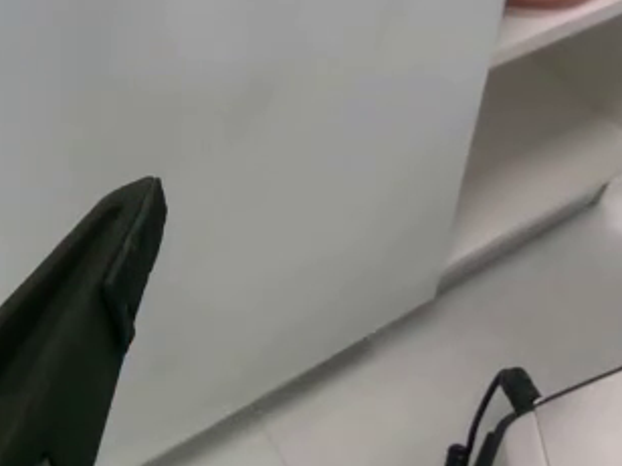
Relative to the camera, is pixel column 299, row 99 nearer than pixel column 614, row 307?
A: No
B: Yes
B
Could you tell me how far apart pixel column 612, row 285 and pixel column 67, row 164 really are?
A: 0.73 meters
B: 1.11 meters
A
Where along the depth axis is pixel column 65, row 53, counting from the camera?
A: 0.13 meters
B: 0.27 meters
B
